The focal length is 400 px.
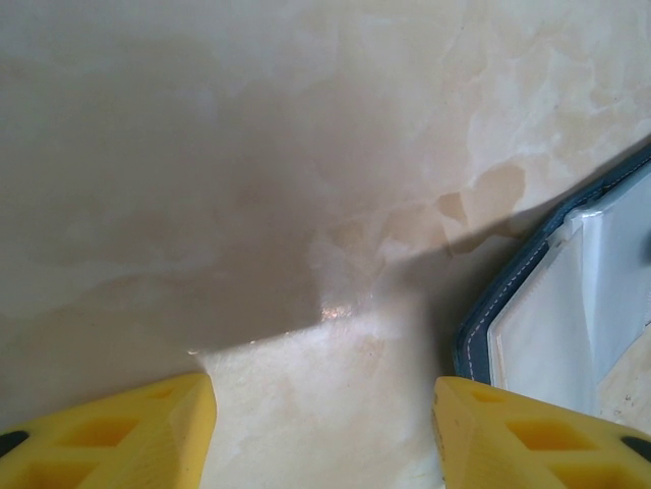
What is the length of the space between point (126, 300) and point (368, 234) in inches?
2.32

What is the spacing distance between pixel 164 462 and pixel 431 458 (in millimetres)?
116

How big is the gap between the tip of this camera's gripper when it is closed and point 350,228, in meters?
0.040

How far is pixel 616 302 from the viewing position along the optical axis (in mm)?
174

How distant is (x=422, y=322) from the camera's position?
0.125m

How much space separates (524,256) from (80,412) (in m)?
0.124

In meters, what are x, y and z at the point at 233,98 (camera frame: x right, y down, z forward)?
(-0.017, -0.029, 0.078)

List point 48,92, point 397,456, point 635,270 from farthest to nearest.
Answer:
1. point 635,270
2. point 397,456
3. point 48,92

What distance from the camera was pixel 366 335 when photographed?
11.4 cm

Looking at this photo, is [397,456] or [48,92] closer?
[48,92]

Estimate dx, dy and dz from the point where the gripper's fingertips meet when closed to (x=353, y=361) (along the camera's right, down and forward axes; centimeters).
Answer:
(0.9, -0.2, 2.1)

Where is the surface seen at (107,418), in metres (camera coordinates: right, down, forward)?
(-0.038, 0.030, 0.071)

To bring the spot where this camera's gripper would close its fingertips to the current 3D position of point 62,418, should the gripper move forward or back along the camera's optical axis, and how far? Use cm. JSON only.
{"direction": "back", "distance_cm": 2.5}

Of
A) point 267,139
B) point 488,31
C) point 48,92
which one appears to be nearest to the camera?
point 48,92

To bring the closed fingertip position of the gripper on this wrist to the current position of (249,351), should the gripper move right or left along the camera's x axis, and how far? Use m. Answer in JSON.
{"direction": "left", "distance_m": 0.017}

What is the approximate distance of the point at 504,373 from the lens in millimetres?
118

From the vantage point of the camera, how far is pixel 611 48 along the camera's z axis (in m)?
0.136

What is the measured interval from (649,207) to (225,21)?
0.184 m

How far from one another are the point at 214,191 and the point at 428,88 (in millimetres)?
61

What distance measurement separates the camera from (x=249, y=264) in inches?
3.54

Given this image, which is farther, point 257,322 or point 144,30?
point 257,322

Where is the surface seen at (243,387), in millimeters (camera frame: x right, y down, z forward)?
(-18, 34, 98)

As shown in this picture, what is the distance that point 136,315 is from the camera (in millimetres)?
80

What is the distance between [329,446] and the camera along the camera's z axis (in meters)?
0.120

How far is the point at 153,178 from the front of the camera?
7.5cm

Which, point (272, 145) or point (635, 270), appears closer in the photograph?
point (272, 145)

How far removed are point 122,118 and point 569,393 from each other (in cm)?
17.4
